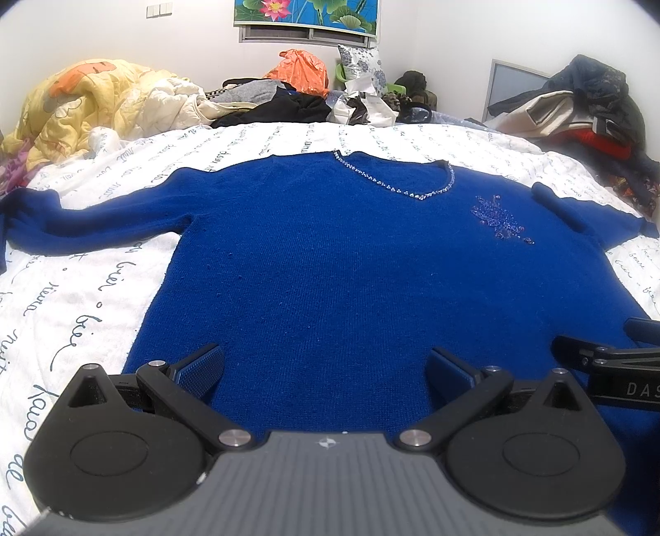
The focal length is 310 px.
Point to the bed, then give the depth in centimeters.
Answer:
[103,289], 17.7 centimeters

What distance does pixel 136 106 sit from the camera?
21.96 inches

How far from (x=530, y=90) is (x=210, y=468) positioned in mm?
2395

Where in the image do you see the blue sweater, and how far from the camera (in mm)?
(330, 256), 209 mm

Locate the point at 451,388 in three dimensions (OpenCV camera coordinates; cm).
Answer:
(4.8, 4.3, 10.6)

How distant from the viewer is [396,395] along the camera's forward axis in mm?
129

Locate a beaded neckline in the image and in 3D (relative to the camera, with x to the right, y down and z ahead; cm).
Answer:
[396,182], at (8.1, -11.1, 34.0)

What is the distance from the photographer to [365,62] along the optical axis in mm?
1987

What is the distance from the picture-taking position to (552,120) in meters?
1.116

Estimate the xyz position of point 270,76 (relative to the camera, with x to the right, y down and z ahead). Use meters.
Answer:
(-0.273, -0.970, 1.231)

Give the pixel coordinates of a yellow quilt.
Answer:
(83, 103)

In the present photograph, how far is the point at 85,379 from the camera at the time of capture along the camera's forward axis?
0.071m

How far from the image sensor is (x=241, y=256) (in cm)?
20.4

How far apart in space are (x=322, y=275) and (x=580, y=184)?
687 millimetres

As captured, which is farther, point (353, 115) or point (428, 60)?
point (428, 60)

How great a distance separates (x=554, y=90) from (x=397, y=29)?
5.437 ft

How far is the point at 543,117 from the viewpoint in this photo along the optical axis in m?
1.136

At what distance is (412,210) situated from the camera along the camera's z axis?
27.9 cm

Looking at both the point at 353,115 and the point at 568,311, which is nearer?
the point at 568,311

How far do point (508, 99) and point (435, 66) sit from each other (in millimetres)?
999

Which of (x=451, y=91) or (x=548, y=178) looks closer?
(x=548, y=178)
